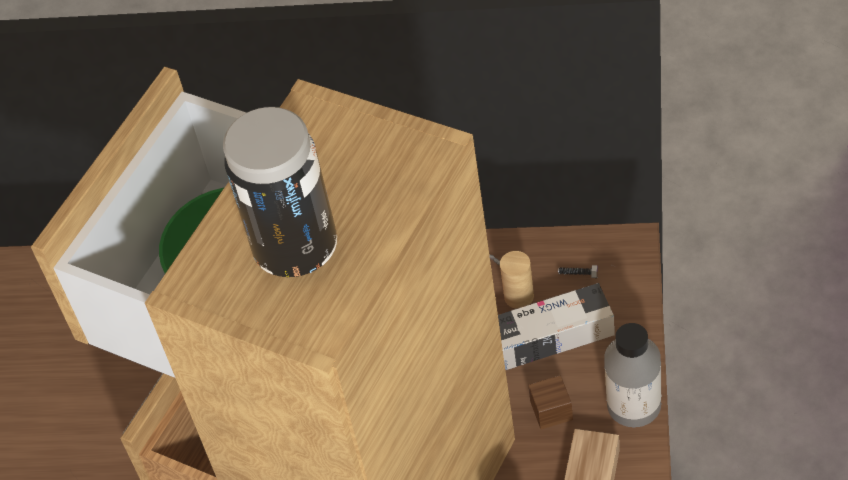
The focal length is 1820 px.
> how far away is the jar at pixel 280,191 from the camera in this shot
1.25 meters
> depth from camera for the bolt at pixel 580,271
1.86 meters
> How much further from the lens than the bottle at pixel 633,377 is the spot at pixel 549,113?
0.37 meters
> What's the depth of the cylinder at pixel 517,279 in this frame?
1.81 meters
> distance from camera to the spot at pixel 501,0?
1.93 meters
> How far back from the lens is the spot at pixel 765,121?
3.02 meters
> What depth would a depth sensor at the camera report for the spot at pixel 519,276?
1.81 meters
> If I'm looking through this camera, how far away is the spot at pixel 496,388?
1.65 meters
